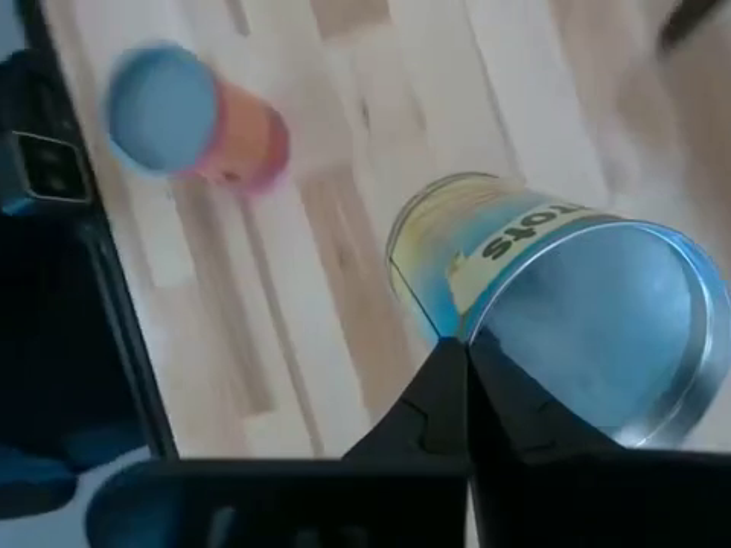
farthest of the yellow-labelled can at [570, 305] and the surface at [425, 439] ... The yellow-labelled can at [570, 305]
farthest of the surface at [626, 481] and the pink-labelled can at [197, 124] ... The pink-labelled can at [197, 124]
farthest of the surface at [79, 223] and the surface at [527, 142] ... The surface at [79, 223]
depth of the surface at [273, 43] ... 328 millimetres
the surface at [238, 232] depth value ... 340 millimetres
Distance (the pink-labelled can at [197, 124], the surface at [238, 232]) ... 99 millimetres
